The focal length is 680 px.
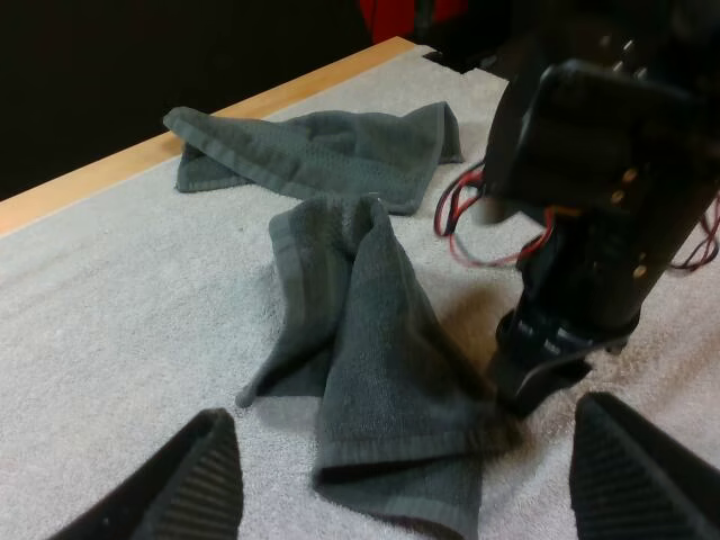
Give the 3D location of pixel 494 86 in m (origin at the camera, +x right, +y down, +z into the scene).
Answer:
(0.143, -0.234, 0.819)

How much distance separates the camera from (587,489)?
0.328 feet

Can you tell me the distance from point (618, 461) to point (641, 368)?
1.491 feet

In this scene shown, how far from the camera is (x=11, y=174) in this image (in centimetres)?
74.4

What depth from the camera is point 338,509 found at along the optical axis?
0.44 m

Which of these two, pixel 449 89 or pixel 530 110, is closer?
pixel 530 110

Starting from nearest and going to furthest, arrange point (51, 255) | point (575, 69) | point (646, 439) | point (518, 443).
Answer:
1. point (646, 439)
2. point (575, 69)
3. point (518, 443)
4. point (51, 255)

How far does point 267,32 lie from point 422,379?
763mm

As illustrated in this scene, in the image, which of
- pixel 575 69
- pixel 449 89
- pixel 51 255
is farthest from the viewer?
pixel 449 89

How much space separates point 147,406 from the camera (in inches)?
19.55

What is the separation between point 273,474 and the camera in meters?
0.46

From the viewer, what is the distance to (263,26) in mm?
1042

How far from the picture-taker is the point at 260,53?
1060 mm

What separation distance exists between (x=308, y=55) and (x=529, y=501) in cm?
89.2

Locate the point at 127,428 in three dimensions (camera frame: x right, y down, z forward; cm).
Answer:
(-17.3, 10.2, 48.4)

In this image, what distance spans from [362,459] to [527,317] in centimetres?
15.1

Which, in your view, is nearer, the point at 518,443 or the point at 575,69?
the point at 575,69

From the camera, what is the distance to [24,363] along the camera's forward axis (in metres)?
0.53

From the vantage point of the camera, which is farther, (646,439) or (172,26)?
(172,26)

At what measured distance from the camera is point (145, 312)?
0.56 meters

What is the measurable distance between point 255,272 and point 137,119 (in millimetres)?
400

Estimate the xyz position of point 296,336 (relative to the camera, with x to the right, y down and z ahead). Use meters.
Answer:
(-0.056, 0.039, 0.488)

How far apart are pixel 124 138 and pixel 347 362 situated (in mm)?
515
